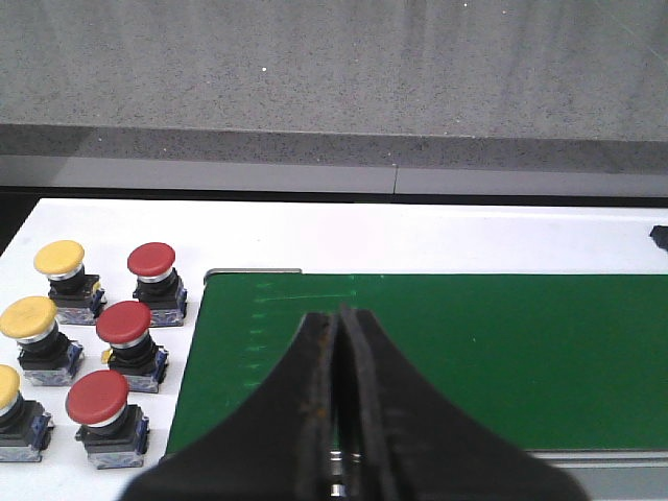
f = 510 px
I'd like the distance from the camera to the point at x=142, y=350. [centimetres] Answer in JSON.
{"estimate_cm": 39.2}
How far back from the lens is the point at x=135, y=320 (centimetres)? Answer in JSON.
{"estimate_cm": 37.9}
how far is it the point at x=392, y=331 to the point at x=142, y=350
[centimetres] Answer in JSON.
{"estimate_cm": 19.0}
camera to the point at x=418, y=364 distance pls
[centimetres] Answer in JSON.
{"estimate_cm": 36.2}
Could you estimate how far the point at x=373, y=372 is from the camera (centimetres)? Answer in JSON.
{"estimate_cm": 8.3}
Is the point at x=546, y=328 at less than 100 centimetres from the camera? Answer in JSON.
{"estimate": true}
